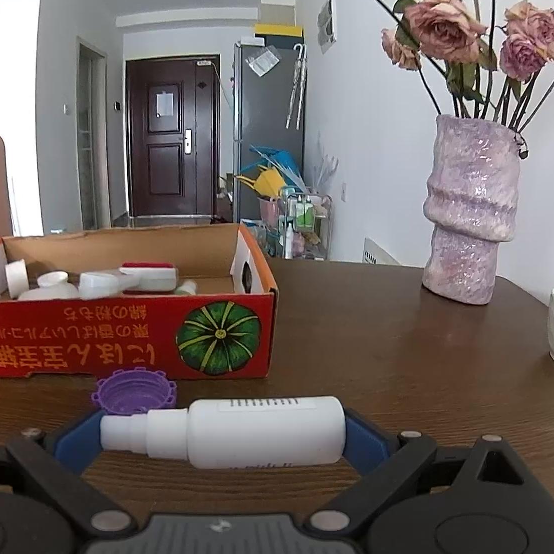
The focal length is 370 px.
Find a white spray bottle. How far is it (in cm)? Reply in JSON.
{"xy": [246, 431], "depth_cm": 12.3}
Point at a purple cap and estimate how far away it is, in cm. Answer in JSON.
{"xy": [134, 391], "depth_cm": 22.9}
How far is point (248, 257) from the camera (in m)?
0.370
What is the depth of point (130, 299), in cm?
24.0
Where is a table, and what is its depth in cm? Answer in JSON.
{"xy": [396, 363], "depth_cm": 29.7}
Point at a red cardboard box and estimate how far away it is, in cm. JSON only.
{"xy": [91, 340], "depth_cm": 25.4}
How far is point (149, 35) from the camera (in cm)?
350.0
